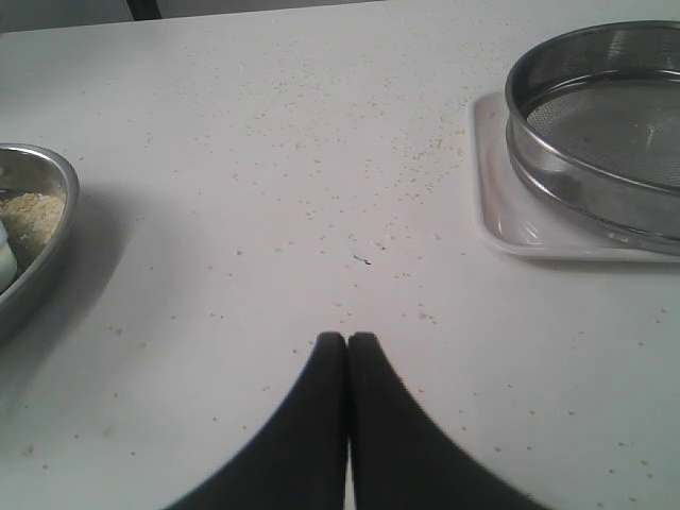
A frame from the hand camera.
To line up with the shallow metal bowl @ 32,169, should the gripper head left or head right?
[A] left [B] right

A

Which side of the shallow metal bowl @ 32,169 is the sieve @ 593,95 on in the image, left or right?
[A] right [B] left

A

